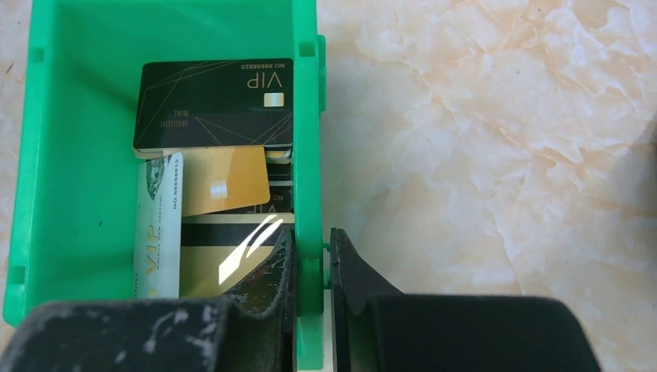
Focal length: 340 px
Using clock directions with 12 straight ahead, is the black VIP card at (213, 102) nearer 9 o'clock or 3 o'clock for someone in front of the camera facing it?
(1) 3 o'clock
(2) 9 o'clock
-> (1)
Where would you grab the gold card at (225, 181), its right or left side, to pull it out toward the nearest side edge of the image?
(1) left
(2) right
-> (1)
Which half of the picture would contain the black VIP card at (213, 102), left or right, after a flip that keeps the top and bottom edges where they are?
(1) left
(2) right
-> (2)
